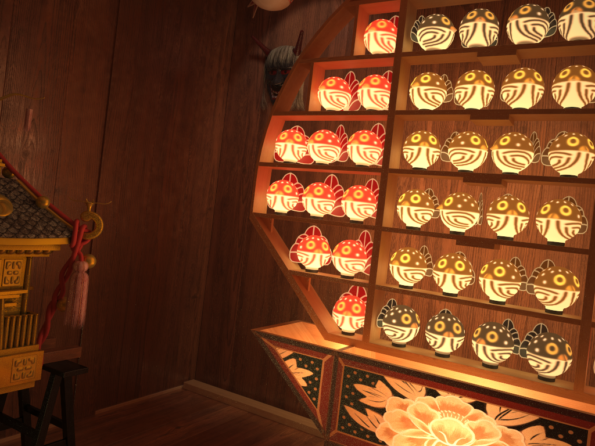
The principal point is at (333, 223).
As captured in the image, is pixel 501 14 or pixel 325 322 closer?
pixel 325 322

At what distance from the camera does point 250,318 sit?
298 centimetres

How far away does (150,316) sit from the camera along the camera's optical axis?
9.20ft

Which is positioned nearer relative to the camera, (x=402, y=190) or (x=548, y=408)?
(x=548, y=408)

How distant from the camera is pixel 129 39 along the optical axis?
8.23 ft

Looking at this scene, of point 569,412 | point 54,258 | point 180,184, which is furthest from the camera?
point 180,184

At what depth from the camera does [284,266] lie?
213 cm

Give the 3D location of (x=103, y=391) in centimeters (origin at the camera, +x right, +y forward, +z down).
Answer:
(-116, 259, 85)

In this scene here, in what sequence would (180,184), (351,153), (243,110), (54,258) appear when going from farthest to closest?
(243,110)
(180,184)
(54,258)
(351,153)

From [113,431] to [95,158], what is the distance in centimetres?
128

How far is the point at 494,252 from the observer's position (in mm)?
2337

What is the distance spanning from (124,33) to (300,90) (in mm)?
931

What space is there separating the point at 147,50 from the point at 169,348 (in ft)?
5.36

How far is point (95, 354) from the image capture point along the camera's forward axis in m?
2.52

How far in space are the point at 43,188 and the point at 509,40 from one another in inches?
85.7

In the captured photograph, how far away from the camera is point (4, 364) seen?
166cm

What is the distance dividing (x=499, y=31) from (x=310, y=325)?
63.3 inches

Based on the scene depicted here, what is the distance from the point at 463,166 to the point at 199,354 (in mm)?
2103

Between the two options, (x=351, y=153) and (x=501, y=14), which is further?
(x=501, y=14)

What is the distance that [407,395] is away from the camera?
1.72m

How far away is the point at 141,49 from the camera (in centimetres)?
259

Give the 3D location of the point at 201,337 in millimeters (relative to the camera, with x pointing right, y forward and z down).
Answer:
(-807, 3150, 700)

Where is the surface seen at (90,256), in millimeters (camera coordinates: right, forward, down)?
(-858, 1818, 120)
